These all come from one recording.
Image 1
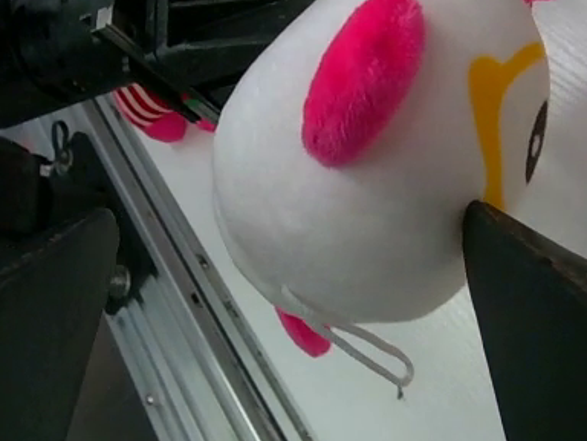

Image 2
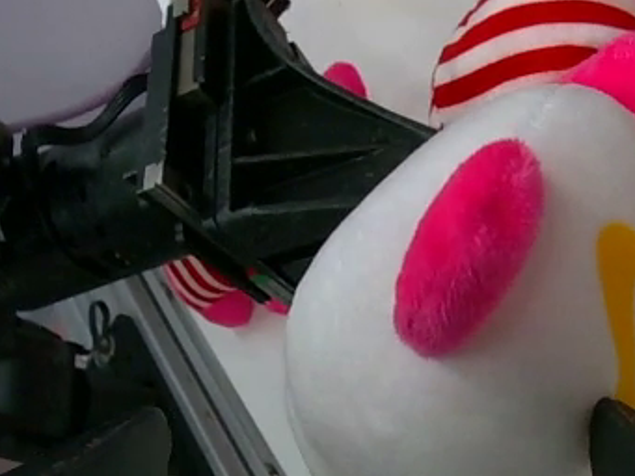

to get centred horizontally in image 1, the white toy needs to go left.
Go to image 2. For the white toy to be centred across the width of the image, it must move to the left.
